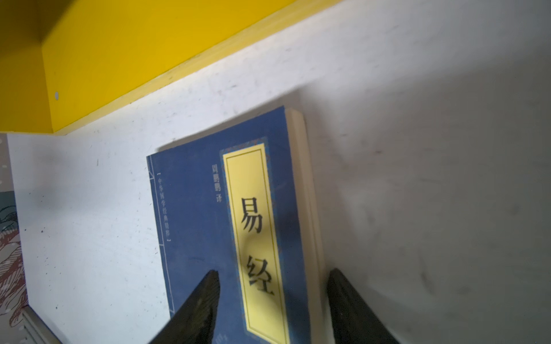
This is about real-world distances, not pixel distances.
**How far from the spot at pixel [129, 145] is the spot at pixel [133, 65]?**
67 millimetres

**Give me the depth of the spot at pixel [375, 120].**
81 millimetres

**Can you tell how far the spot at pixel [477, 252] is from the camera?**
70 millimetres

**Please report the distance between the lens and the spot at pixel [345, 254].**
93 millimetres

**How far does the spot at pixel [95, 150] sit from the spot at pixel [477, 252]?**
306 millimetres

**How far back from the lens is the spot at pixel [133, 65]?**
143 millimetres

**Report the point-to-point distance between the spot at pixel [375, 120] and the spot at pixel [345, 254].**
59 millimetres

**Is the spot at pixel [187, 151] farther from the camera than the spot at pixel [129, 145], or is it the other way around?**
the spot at pixel [129, 145]

